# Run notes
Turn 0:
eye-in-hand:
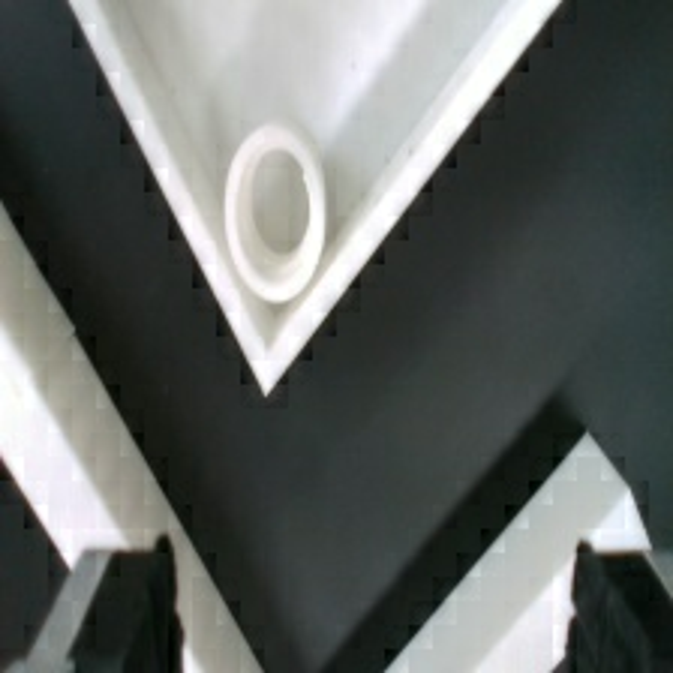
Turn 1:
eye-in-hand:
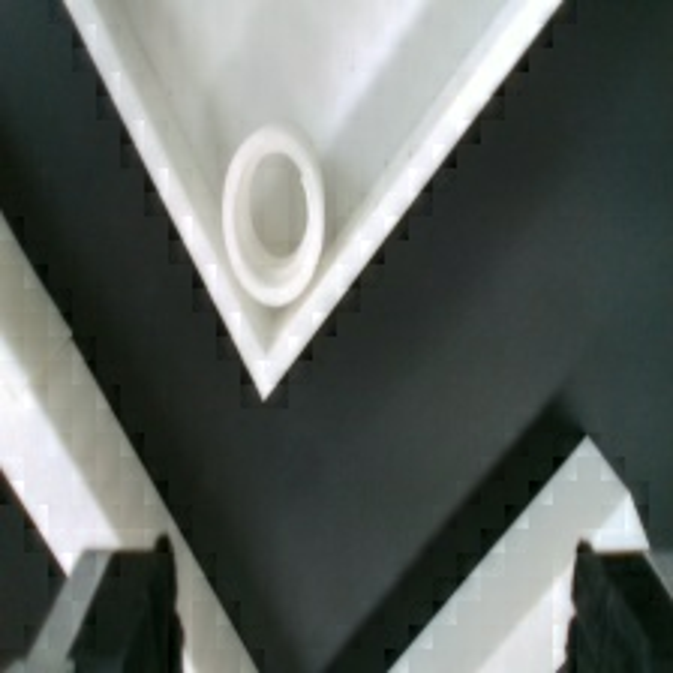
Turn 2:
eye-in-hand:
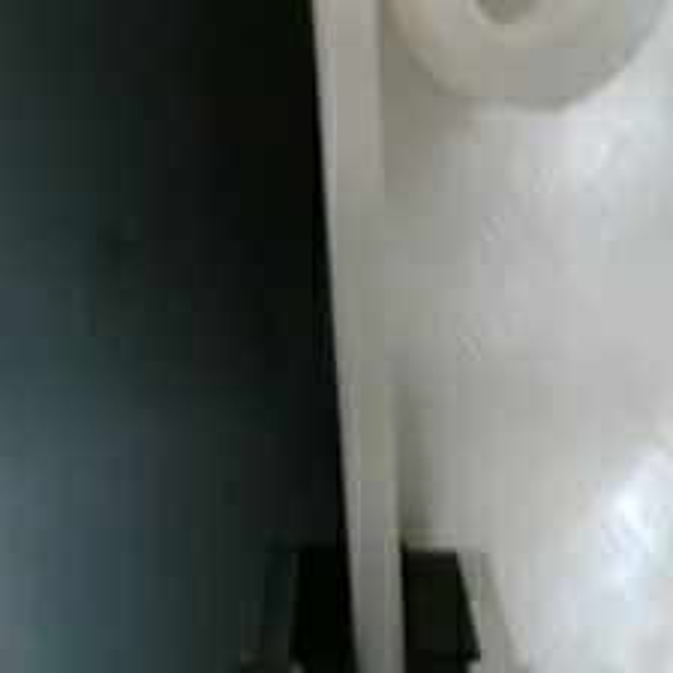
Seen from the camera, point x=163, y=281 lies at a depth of 8.8 centimeters.
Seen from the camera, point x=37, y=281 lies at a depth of 8.8 centimeters.
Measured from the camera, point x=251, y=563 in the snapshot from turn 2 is 10.4 centimeters away.
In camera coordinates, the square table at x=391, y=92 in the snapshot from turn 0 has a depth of 17.8 centimeters.
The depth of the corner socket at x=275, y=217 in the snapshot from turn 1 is 18.3 centimeters.
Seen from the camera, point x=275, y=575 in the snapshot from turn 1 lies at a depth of 20.5 centimeters.
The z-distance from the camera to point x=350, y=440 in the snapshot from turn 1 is 19.6 centimeters.
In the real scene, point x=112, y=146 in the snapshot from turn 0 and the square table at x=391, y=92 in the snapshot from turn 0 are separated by 10.4 centimeters, point to point.
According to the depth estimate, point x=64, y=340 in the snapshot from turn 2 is 9.0 centimeters from the camera.
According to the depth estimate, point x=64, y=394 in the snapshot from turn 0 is 16.9 centimeters from the camera.
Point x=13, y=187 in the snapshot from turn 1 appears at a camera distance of 17.4 centimeters.
